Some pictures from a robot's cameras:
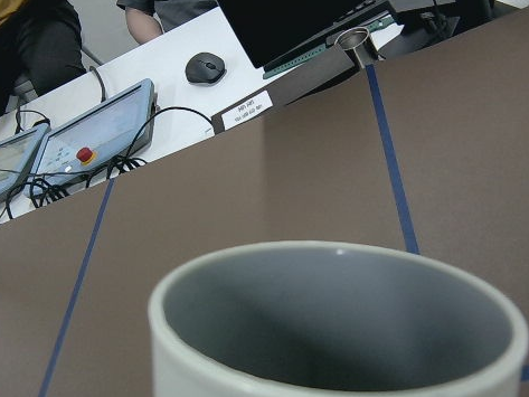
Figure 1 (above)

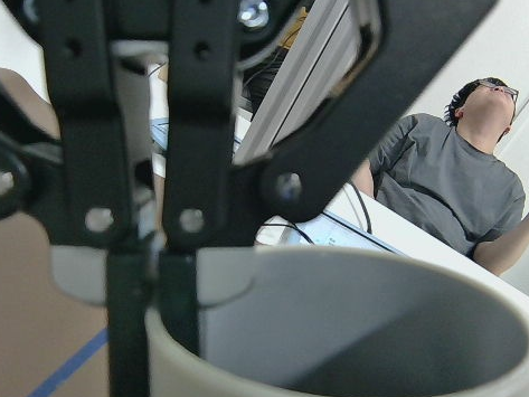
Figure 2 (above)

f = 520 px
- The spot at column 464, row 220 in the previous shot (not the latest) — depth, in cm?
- 43.3 centimetres
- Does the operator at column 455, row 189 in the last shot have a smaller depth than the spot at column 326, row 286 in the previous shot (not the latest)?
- no
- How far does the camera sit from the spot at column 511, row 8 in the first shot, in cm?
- 72.0 centimetres
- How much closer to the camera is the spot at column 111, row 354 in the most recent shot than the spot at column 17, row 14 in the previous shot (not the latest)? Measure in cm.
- 163.0 centimetres
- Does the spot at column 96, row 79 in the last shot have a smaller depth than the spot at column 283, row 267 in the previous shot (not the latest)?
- yes
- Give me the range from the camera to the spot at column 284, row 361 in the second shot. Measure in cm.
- 16.3 centimetres
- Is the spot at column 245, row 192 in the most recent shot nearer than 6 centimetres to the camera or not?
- no
